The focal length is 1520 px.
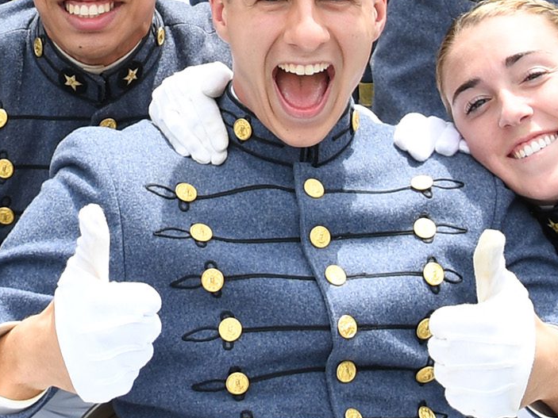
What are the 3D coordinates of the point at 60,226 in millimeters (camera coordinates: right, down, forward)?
(-384, 31, 2662)

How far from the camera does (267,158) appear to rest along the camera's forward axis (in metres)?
2.81

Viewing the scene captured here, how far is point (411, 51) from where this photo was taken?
405 centimetres

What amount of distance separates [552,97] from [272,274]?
2.32 feet

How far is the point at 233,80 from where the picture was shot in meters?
2.86

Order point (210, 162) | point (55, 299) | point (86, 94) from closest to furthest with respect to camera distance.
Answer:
point (55, 299)
point (210, 162)
point (86, 94)

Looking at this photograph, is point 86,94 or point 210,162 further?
point 86,94

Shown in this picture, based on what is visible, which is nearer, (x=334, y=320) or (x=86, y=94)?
(x=334, y=320)

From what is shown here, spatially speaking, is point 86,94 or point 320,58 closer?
point 320,58

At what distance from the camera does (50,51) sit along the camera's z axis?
325cm

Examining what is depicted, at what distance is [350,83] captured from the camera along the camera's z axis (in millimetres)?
2822

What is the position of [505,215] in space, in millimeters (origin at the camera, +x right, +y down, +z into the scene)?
(424, 11, 2943)

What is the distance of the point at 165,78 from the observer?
10.9ft

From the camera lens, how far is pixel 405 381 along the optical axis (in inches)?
107

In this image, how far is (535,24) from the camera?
313 cm

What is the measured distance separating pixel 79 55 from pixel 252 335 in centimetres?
89

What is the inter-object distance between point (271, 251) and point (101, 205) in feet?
1.02

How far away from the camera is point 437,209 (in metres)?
2.83

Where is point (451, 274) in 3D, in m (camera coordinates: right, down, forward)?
(0.30, 0.12, 2.76)

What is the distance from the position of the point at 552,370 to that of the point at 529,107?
0.62 meters

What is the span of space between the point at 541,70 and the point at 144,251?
0.92 m

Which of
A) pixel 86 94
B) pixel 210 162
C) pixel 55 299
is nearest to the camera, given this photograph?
pixel 55 299

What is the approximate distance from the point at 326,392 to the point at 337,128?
0.50 m
